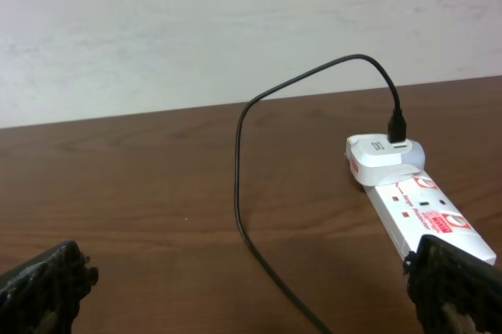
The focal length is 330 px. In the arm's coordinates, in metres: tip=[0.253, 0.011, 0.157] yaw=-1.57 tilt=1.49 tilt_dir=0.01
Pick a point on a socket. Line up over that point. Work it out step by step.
Socket: pixel (422, 207)
Spot straight below the gripper: below the picture
Gap right in the picture ~ 0.147 m
Gap up in the picture ~ 0.170 m
Picture right, in the arm's axes = (cos(yaw), sin(yaw)) = (cos(-1.57), sin(-1.57)) = (0.001, -1.000)
Picture up, in the arm's axes = (-sin(yaw), cos(yaw)) = (1.000, 0.001)
Move = gap right * picture right + gap up * picture up = 0.147 * (0.001, -1.000) + 0.170 * (1.000, 0.001) = (0.170, -0.147) m
Goal = tip + move = (0.253, 0.011) + (0.170, -0.147) = (0.423, -0.136) m
Length of the move = sqrt(0.170**2 + (-0.147)**2) = 0.225 m
Lined up already (within 0.02 m)? 0.225 >= 0.02, so no
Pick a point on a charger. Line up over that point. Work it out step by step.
Charger: pixel (237, 173)
Spot straight below the gripper: below the picture
Gap right in the picture ~ -0.027 m
Gap up in the picture ~ 0.278 m
Picture right, in the arm's axes = (cos(yaw), sin(yaw)) = (cos(-1.57), sin(-1.57)) = (0.001, -1.000)
Picture up, in the arm's axes = (-sin(yaw), cos(yaw)) = (1.000, 0.001)
Move = gap right * picture right + gap up * picture up = -0.027 * (0.001, -1.000) + 0.278 * (1.000, 0.001) = (0.278, 0.027) m
Goal = tip + move = (0.253, 0.011) + (0.278, 0.027) = (0.531, 0.038) m
Length of the move = sqrt(0.278**2 + 0.027**2) = 0.279 m
Lined up already (within 0.02 m)? 0.279 >= 0.02, so no
